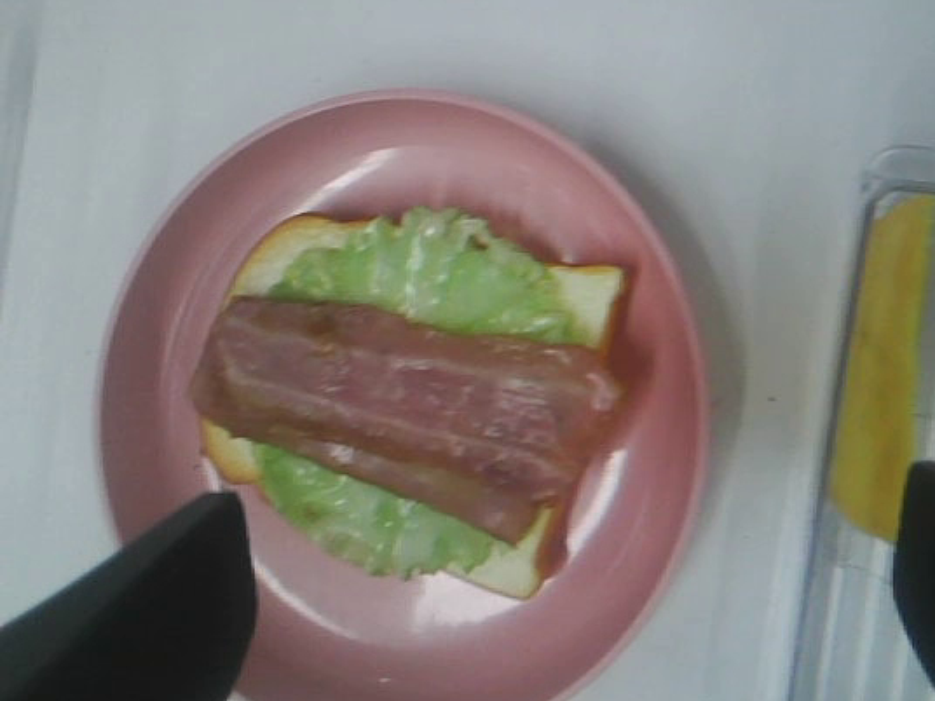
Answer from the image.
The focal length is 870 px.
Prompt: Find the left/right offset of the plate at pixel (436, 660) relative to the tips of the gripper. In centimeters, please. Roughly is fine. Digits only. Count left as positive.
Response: 4

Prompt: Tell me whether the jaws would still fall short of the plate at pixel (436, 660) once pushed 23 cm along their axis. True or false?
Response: False.

